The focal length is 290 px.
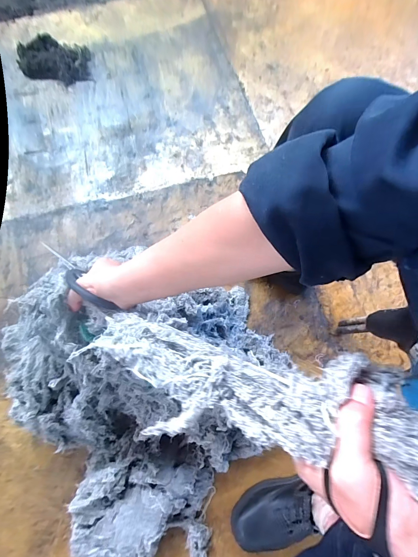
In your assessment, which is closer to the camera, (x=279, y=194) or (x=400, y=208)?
(x=400, y=208)

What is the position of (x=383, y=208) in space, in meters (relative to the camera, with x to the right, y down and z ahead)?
(0.104, -0.042, 0.173)

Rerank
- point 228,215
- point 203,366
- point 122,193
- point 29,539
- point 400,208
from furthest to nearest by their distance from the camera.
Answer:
point 122,193
point 29,539
point 203,366
point 228,215
point 400,208

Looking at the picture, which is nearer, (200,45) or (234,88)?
(234,88)

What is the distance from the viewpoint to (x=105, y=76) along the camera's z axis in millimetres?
1111

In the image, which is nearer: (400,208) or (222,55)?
(400,208)

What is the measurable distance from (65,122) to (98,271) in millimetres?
906

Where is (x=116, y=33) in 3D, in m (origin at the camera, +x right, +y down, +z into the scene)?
(-0.386, -1.019, 1.210)

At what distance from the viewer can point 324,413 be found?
20.1 centimetres

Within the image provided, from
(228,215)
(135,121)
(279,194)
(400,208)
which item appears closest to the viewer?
(400,208)

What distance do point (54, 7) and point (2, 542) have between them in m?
1.86

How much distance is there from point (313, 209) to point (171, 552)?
2.405 ft

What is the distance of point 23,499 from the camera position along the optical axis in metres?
0.61

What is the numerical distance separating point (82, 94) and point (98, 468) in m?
1.19

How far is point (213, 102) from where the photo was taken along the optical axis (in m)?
1.03

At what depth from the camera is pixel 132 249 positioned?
670mm

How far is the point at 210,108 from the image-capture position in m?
1.02

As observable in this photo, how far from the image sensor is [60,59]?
1.07 metres

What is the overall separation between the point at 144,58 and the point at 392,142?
1322mm

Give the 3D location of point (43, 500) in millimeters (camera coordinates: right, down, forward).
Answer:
(-351, 472, 617)

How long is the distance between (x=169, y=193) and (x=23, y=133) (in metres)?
0.60

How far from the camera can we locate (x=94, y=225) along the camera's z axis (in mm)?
851

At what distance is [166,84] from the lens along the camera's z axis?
3.546ft
